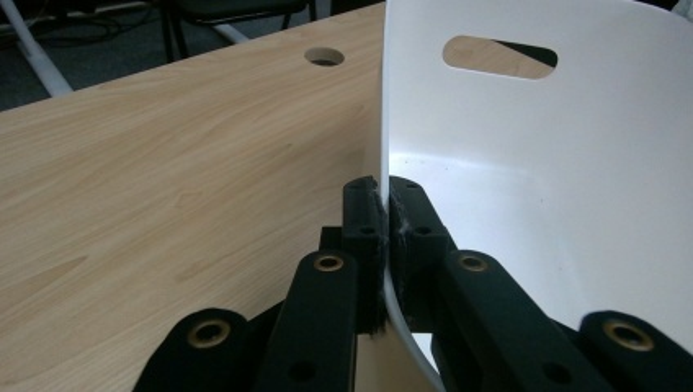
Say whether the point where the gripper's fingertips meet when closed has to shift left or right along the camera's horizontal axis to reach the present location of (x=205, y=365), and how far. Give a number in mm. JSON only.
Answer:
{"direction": "left", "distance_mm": 31}

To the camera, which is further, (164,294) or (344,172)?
(344,172)

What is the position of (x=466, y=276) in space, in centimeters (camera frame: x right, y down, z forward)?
(2.3, 1.6, 6.9)

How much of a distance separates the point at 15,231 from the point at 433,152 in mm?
308

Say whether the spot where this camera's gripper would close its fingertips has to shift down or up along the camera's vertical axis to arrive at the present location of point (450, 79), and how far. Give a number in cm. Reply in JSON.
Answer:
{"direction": "up", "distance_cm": 9.6}

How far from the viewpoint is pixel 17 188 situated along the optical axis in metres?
0.260

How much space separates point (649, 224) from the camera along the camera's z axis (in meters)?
0.212

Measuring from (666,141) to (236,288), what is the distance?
279mm

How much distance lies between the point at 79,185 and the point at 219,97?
0.152 meters

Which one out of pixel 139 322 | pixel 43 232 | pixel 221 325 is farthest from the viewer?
pixel 43 232

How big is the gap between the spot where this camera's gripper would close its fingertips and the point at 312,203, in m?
0.170

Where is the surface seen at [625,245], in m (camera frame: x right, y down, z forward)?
(0.175, 0.031, 0.221)

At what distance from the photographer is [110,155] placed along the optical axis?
292mm

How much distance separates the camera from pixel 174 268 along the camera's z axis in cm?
23.0

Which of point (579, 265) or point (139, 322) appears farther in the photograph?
point (579, 265)

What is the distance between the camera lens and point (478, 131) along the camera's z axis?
11.36 inches

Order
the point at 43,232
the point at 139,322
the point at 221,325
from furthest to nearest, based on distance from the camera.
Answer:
the point at 43,232, the point at 139,322, the point at 221,325

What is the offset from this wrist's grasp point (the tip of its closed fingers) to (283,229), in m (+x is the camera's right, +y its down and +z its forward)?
(-0.056, 0.017, 0.146)

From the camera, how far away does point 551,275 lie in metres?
0.241

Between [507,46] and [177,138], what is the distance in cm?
47.2

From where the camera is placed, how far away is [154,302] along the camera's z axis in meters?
0.214

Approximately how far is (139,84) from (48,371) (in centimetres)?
28.1

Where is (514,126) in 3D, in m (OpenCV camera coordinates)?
(0.134, -0.056, 0.282)

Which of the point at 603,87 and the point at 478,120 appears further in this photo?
the point at 478,120

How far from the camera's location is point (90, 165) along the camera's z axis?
0.928 ft

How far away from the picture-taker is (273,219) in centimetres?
26.5

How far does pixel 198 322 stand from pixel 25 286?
229 millimetres
